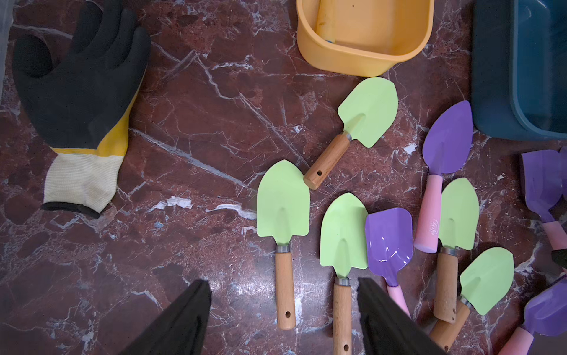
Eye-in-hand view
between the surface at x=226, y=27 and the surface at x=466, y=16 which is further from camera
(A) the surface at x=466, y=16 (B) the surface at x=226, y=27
(A) the surface at x=466, y=16
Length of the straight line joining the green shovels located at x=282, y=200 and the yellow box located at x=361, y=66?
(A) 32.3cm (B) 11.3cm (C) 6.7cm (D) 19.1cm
(D) 19.1cm
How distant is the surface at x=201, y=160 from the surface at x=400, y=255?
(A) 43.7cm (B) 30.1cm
(B) 30.1cm
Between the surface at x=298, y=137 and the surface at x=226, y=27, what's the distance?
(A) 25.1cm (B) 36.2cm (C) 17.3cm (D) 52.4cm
(C) 17.3cm
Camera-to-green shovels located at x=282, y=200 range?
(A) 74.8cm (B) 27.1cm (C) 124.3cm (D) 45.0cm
(B) 27.1cm
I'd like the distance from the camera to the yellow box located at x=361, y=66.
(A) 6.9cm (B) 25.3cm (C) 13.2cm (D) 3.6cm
(B) 25.3cm
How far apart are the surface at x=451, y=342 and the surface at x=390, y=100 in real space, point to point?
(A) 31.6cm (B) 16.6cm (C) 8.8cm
(A) 31.6cm
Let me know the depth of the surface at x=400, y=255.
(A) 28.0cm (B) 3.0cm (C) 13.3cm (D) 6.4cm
(A) 28.0cm
